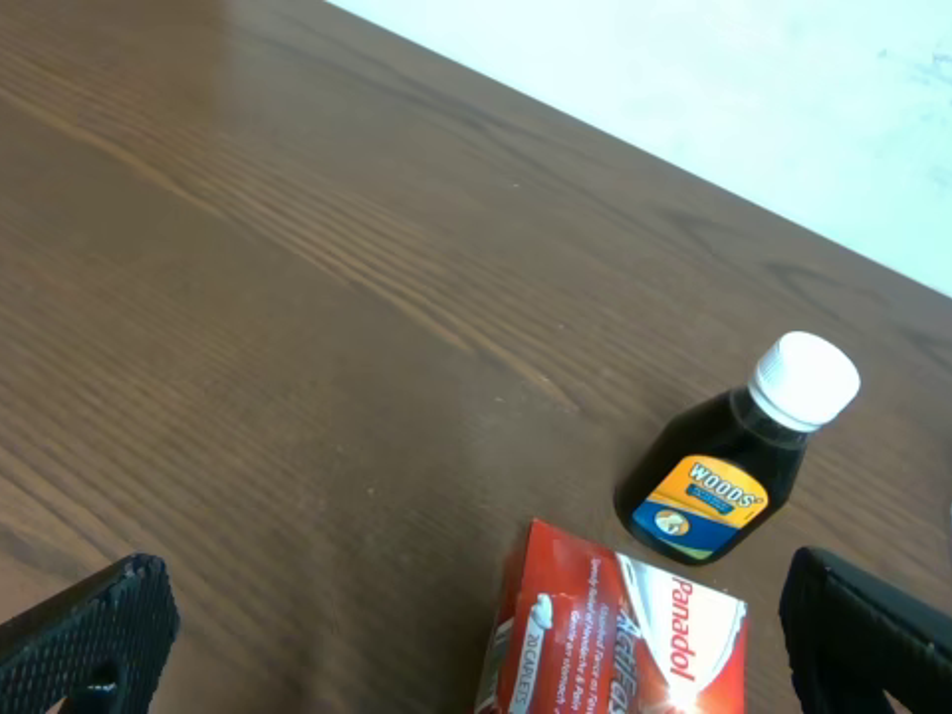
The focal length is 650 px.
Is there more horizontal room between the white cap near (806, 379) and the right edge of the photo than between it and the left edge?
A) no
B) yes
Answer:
A
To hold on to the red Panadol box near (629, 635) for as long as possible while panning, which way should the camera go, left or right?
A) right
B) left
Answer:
A
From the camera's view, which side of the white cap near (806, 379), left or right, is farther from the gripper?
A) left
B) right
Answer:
B
